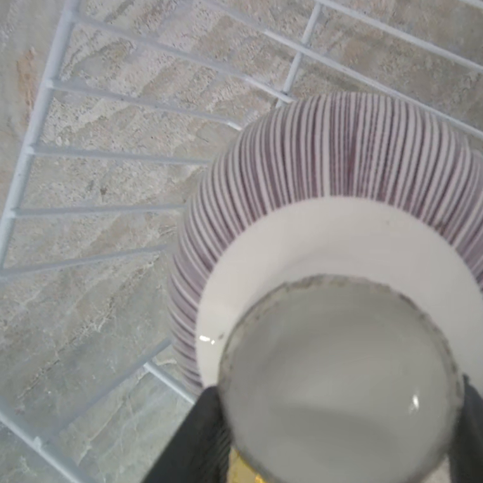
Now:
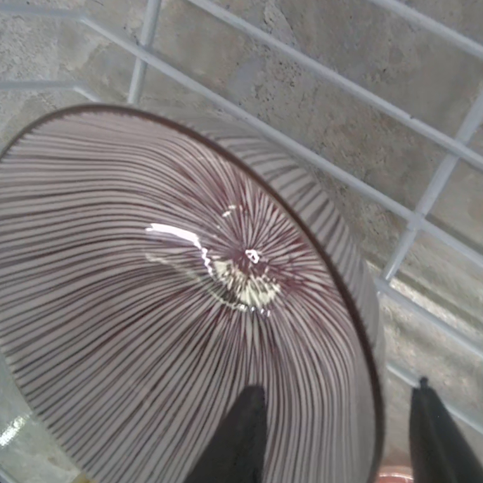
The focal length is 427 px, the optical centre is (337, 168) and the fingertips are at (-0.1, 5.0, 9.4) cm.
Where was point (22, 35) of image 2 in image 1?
[142, 158]
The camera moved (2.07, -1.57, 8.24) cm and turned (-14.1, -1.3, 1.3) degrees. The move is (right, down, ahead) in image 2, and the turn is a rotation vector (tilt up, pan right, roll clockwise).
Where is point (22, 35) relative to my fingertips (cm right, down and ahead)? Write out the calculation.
In image 1: (142, 158)
Lens distortion: small
With the camera's turn undone = (142, 158) rotated by (14.1, 1.3, -1.3) degrees = (146, 55)
Disparity in x = 146 - 22 = 124 px
Pixels from centre = 146 - 337 = -191 px
Depth = (focal length * move right - pixels from centre * move ahead) / disparity = (427 * 2.07 - (-191) * 8.24) / 124 = (883.89 - (-1573.84)) / 124 = 2457.73 / 124 = 19.8 cm
Right of the camera ~ -14.5 cm
Down from the camera ~ -5.8 cm
Offset = (right, down, depth) - fingertips = (-14.5, -5.8, 19.8) - (-0.1, 5.0, 9.4) = (-14.4, -10.8, 10.4) cm
Between the fingers? no
